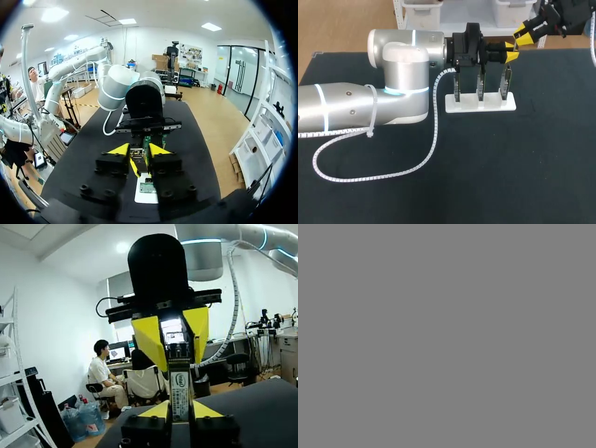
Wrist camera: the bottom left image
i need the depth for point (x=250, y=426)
0.9 ft.
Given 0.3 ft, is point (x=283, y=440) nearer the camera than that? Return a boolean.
false
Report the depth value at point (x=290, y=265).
It's roughly 1.0 ft from the lens.
